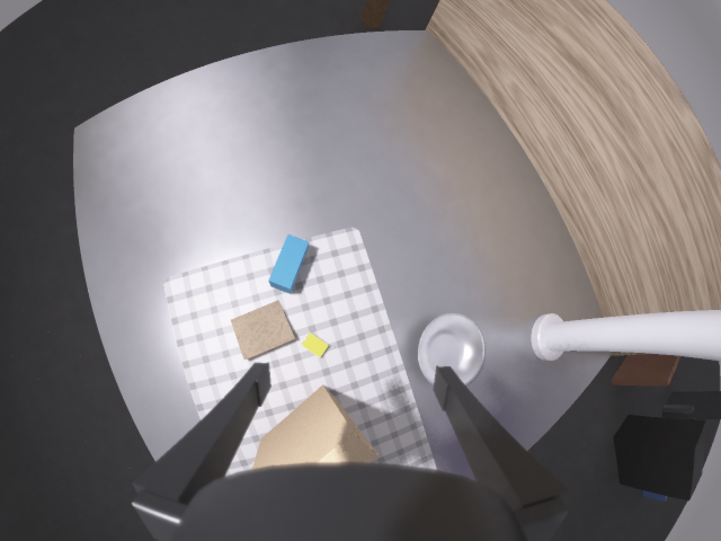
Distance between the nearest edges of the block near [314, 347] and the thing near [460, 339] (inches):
4.9
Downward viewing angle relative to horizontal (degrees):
72
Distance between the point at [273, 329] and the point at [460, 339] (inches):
11.2
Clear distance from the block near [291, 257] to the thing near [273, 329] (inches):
0.5
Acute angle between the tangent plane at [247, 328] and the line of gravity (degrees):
70
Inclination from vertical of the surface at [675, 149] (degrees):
0
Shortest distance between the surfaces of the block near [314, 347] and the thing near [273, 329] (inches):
0.5
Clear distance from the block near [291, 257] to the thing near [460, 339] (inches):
7.6
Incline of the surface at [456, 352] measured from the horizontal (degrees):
2
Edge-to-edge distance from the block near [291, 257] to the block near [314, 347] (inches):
2.4
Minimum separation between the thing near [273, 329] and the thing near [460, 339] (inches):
6.7
